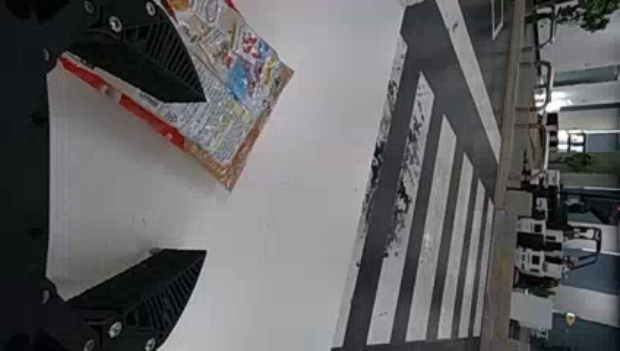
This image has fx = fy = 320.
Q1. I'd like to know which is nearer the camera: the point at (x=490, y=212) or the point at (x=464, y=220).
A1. The point at (x=464, y=220).

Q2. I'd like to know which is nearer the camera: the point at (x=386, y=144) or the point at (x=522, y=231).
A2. The point at (x=386, y=144).

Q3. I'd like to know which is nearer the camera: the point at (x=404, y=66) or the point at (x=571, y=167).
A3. The point at (x=404, y=66).

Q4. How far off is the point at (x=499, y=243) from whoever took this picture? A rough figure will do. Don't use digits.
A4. Five hundred ninety-seven centimetres.

